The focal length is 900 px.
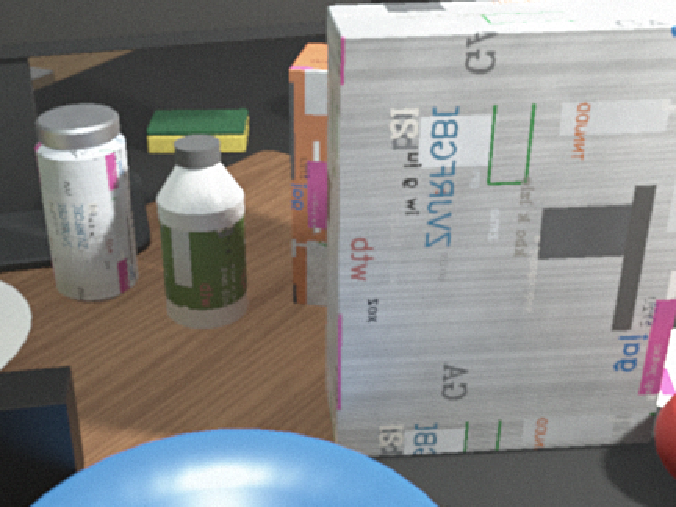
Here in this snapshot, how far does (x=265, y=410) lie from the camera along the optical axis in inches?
21.27

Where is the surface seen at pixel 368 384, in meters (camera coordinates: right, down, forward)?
(0.016, 0.069, 0.483)

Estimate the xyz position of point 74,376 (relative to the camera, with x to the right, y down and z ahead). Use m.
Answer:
(-0.168, 0.078, 0.567)

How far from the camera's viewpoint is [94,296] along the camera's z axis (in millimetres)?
636

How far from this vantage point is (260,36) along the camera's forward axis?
2.396 feet

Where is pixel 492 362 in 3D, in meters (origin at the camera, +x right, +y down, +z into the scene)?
(0.081, 0.057, 0.484)

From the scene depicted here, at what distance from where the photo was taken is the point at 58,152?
0.59m

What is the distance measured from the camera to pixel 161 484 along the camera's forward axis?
0.46m

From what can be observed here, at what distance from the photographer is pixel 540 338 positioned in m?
0.48

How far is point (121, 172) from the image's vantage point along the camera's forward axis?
61.3 centimetres

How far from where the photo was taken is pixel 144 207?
2.515 feet

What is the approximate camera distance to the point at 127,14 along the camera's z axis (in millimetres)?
693
